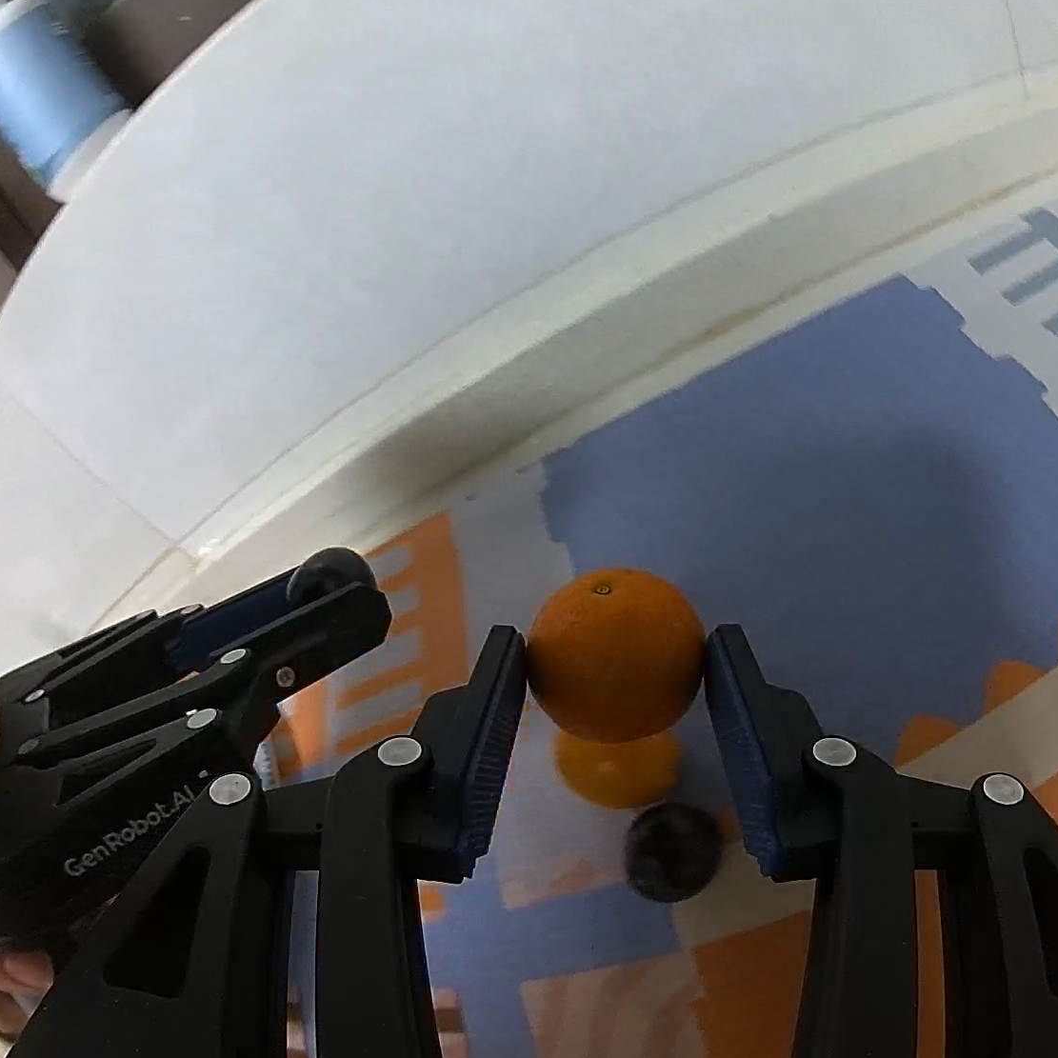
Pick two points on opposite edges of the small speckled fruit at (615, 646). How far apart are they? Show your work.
Real size ≈ 3.7 cm
Opposite edges: (615, 568), (615, 742)
Size in the image = 742 - 568 = 174 px
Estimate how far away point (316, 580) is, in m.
0.15
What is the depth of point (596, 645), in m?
0.11
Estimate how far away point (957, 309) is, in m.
0.21
